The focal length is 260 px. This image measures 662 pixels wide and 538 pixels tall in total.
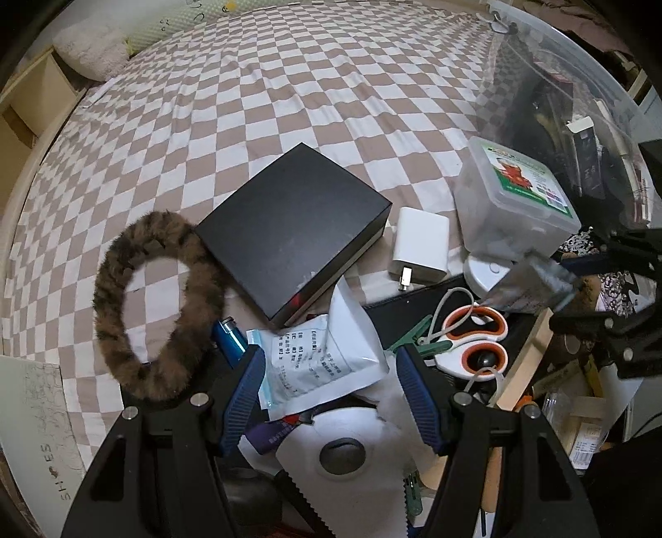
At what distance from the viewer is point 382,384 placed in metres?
0.147

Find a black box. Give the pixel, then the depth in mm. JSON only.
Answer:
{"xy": [294, 236], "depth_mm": 162}

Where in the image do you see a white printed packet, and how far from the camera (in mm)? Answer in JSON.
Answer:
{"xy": [327, 364], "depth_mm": 135}

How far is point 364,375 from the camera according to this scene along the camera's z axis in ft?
0.423

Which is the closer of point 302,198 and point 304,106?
point 302,198

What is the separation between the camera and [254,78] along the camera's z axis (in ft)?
0.958

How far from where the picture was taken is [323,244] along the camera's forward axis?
0.524 ft

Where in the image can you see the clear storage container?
(579,83)

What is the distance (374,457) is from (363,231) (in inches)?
6.03

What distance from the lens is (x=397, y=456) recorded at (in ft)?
0.460

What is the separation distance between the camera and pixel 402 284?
0.185 m

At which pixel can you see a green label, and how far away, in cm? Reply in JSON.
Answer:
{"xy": [529, 181], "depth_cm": 14.3}

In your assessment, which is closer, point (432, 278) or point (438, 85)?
point (432, 278)

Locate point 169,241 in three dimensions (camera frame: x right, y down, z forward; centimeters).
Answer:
(-13.2, -3.5, 18.0)

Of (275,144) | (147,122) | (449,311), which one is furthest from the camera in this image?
(147,122)

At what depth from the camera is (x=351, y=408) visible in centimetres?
15.8

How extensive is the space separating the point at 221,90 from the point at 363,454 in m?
0.483

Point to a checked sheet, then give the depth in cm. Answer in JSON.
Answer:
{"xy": [290, 83], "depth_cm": 28.4}

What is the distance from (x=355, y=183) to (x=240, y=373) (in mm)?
147

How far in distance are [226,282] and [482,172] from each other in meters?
0.216

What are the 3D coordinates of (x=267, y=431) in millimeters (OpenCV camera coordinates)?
(-43, 104, 155)

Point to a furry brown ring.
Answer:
(157, 306)

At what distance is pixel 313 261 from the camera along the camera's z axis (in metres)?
0.157
